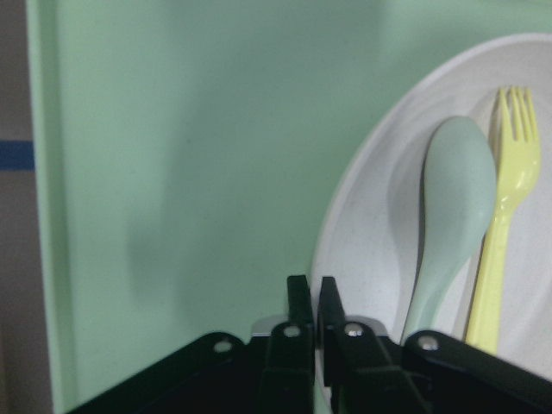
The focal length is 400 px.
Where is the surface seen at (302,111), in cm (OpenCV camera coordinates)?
(0.8, -4.1, 17.6)

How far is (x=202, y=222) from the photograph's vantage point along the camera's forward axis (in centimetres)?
16.8

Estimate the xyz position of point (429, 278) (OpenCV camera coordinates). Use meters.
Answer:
(0.065, 0.032, 0.177)

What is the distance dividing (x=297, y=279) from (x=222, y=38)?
0.099 metres

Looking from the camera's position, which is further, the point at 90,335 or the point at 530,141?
the point at 530,141

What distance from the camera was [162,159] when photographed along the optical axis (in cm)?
15.8

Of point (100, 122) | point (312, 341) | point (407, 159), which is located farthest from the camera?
point (407, 159)

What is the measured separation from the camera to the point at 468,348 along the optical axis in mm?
104

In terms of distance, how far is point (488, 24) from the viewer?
0.206m

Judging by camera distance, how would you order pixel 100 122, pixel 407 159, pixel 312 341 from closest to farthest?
1. pixel 312 341
2. pixel 100 122
3. pixel 407 159

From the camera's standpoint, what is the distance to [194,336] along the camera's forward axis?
6.88 inches

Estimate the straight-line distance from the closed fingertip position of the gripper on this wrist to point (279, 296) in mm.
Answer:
31

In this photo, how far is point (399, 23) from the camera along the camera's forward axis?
18.7 cm

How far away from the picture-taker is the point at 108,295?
0.159 metres

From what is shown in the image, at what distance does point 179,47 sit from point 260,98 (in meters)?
0.037

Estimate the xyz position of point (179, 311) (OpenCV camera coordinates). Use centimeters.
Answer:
(-4.4, 4.5, 17.1)

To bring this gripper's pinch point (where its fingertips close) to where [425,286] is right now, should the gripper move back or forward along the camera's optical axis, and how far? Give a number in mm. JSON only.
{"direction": "forward", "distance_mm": 20}

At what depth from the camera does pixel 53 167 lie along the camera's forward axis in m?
0.145

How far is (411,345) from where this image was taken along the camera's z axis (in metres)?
0.108

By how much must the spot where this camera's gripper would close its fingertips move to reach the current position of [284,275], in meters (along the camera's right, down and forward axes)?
(-0.011, -0.006, 0.027)

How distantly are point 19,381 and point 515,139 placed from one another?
23.1cm

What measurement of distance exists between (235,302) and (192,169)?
62mm

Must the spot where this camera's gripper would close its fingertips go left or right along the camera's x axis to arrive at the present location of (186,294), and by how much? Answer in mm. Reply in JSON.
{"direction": "left", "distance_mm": 52}

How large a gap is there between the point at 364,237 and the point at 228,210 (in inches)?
2.27

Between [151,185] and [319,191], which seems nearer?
[151,185]

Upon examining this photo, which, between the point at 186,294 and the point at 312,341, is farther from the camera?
the point at 186,294

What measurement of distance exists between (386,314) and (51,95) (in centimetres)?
16.0
